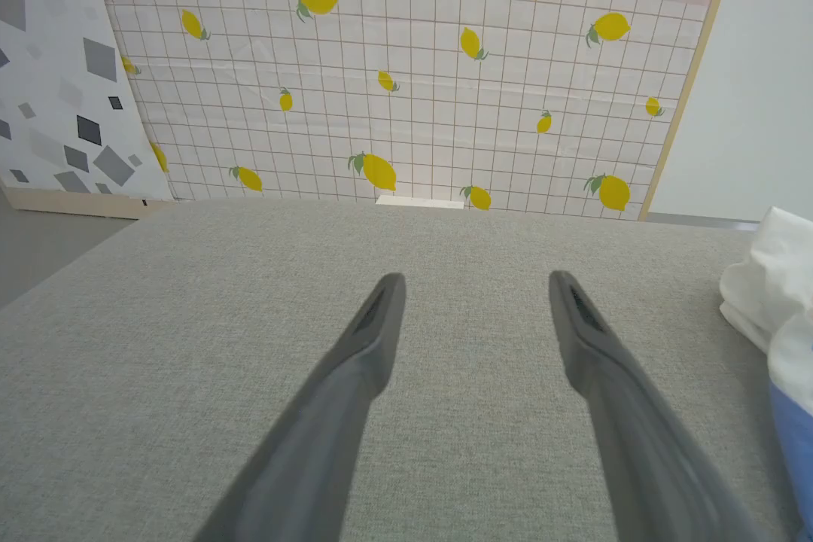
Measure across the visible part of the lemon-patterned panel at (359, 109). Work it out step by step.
Actual size: about 125.8 cm
Edge pixels: (140, 109), (682, 109)
Size in the image = 682 - 140 = 542 px
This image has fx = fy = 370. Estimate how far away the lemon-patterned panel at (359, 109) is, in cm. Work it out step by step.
Distance from the camera = focal length * actual size / size in the image = 370 * 125.8 / 542 = 85.9 cm
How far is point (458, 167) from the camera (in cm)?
89.4
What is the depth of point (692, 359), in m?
0.237
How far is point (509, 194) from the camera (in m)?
0.928
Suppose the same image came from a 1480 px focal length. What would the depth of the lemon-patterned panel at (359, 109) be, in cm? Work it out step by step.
Distance from the camera = focal length * actual size / size in the image = 1480 * 125.8 / 542 = 343.5 cm
